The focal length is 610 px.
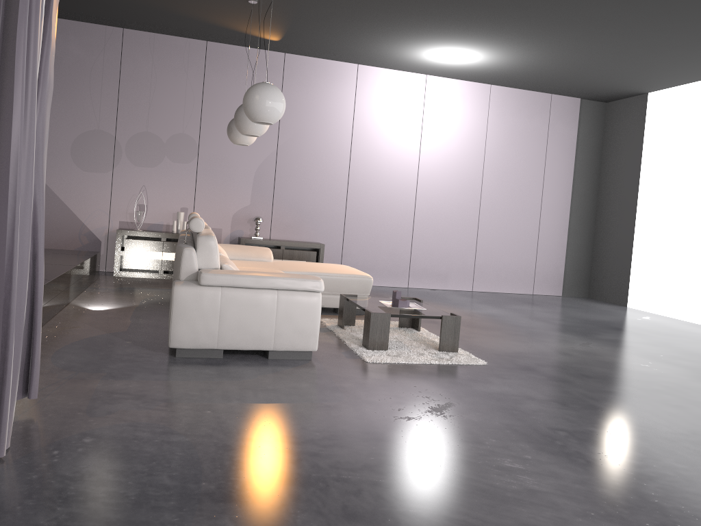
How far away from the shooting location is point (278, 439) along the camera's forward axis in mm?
2530

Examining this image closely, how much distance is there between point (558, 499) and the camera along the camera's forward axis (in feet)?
7.17

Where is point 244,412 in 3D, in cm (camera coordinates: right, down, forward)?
(-49, 84, 282)

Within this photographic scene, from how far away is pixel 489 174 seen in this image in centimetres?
880

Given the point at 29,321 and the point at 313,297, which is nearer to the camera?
the point at 29,321

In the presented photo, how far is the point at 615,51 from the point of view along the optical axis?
6667 mm

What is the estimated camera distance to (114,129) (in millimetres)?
7457

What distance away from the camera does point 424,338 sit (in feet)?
16.1

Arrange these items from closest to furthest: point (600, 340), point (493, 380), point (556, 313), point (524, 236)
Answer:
point (493, 380) < point (600, 340) < point (556, 313) < point (524, 236)

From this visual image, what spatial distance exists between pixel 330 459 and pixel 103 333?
2.43 metres

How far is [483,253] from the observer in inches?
348

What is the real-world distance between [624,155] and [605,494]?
24.6ft

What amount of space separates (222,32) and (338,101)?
1768 millimetres

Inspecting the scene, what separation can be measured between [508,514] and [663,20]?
17.1ft

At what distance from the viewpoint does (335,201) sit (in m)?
8.23

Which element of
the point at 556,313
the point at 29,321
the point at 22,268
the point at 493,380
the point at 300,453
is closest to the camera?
the point at 22,268

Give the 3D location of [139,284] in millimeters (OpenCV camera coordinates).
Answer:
(-2323, 567, 6670)

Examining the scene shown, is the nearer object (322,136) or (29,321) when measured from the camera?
(29,321)

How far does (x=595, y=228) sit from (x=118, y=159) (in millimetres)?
6924

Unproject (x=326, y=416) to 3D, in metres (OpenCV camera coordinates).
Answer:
(-0.11, 0.87, 2.87)

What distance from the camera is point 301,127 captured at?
8.06 meters

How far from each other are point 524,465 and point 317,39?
5832 mm

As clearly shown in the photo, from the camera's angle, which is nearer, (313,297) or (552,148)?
(313,297)
